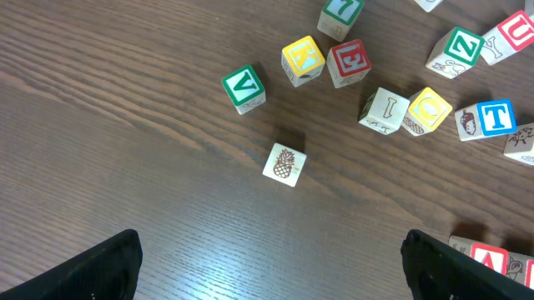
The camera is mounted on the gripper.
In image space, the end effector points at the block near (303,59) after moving up.
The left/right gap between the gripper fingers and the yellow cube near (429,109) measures 14.1 centimetres to the right.
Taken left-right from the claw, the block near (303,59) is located 3.1 centimetres to the right.
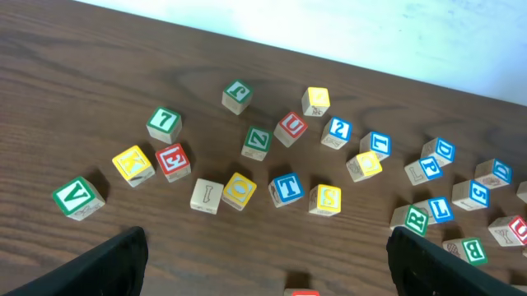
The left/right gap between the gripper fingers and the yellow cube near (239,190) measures 2.9 centimetres to the left.
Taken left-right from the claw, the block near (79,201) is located 18.3 centimetres to the left.
